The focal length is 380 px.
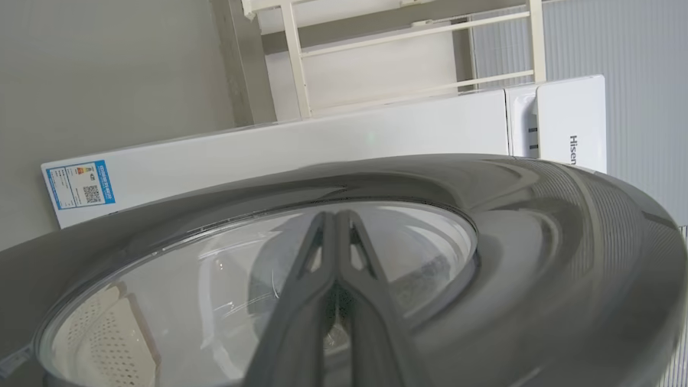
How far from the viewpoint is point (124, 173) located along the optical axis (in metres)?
0.534

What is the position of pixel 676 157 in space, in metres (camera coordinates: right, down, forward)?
(0.986, -0.103, 1.069)

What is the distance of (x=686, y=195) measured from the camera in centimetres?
109.6

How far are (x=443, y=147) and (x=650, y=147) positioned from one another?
102.5 centimetres

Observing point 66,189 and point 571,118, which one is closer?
point 571,118

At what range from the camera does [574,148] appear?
1.286ft

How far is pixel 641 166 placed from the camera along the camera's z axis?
1.092 m

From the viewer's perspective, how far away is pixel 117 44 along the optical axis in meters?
0.699

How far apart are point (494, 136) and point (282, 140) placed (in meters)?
0.256

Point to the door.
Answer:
(546, 255)

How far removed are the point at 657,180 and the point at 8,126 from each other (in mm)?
1542

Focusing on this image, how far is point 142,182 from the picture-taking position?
0.531 metres

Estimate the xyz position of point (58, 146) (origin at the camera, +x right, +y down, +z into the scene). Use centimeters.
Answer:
(-45.8, -7.5, 58.0)

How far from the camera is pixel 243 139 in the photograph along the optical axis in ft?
1.590

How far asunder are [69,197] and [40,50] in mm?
242

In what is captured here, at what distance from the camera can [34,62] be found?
0.546 metres
